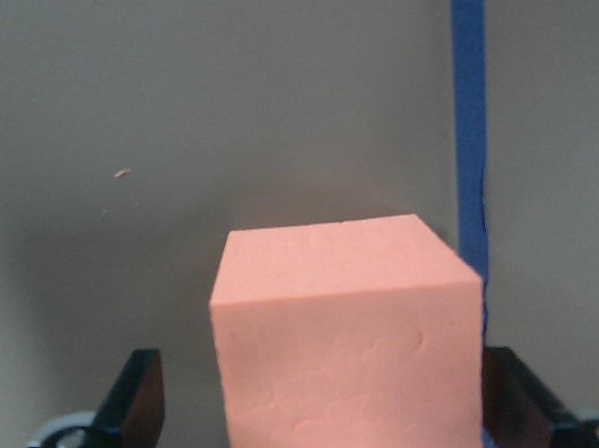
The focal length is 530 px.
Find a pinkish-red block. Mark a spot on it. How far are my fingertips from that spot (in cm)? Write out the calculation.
Where the fingertips would meet: at (319, 362), depth ~ 15.9 cm
Pinkish-red block: at (346, 323), depth ~ 12.2 cm
Ahead = object depth - fingertip depth = 12.2 - 15.9 = -3.7 cm
Right of the fingertips ~ 0.3 cm
Down from the fingertips ~ -1.8 cm
Total distance = sqrt(ahead**2 + right**2 + down**2) = sqrt((-3.7)**2 + 0.3**2 + (-1.8)**2) = 4.1 cm
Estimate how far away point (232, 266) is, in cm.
14.3
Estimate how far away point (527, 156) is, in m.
0.172
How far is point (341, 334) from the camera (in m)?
0.122
